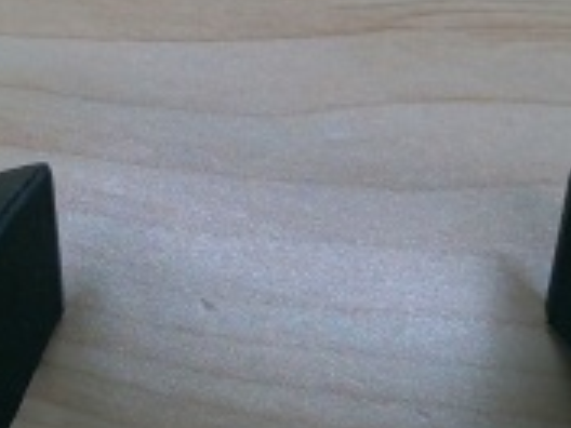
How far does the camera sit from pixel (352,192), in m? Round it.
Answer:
Somewhere near 0.11 metres.
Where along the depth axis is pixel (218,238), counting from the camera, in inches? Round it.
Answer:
4 inches, roughly.
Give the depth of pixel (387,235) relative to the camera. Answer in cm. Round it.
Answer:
Approximately 11 centimetres.
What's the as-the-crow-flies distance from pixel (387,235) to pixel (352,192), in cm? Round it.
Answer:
Somewhere around 1 centimetre.
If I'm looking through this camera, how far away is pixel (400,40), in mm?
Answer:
126 millimetres.
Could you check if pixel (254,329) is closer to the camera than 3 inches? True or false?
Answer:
False
